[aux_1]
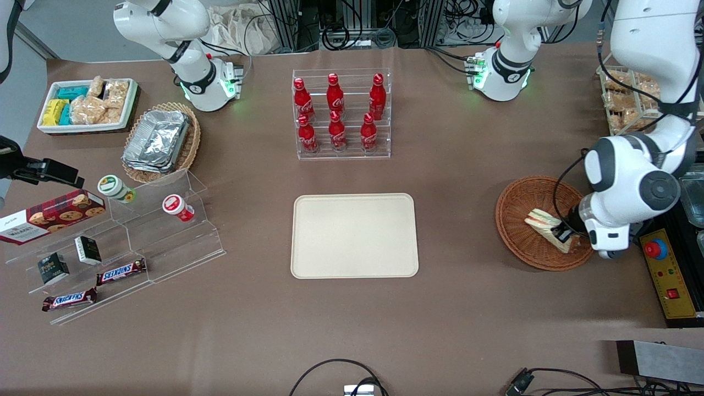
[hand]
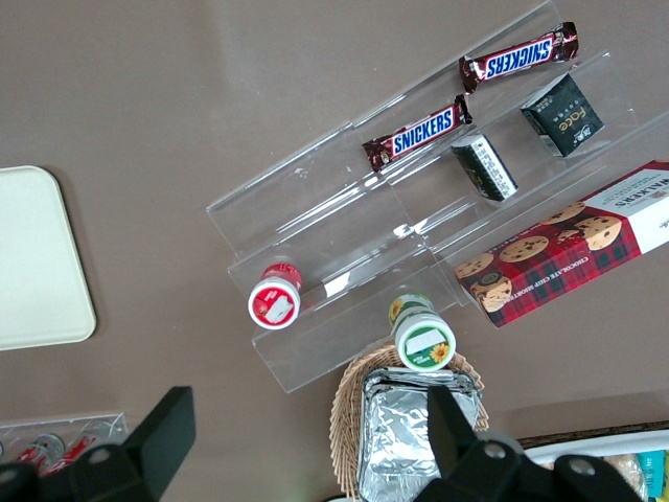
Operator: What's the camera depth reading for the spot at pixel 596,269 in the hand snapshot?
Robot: around 0.381 meters
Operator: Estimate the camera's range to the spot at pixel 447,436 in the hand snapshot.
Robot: around 0.114 meters
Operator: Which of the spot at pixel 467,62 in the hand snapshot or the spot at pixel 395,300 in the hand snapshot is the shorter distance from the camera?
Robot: the spot at pixel 395,300 in the hand snapshot
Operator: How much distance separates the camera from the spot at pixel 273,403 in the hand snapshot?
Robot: around 0.644 meters
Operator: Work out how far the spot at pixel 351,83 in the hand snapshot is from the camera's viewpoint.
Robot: around 0.540 meters
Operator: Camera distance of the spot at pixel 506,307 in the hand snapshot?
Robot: around 0.387 meters
